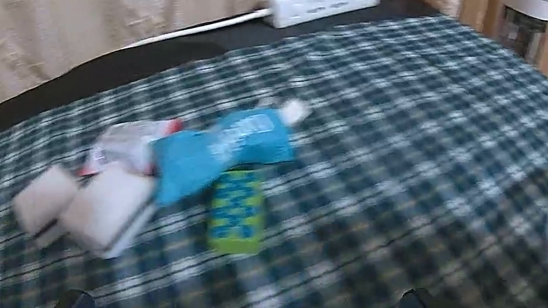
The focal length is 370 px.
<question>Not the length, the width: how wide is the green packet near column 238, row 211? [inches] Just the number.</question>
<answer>1.4</answer>
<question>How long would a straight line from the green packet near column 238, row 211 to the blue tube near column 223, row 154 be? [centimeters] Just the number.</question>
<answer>3.9</answer>
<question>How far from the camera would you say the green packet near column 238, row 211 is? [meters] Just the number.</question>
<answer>0.236</answer>
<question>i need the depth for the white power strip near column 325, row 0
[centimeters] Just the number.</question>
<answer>45.6</answer>
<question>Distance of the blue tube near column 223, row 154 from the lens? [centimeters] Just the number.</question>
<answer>24.4</answer>
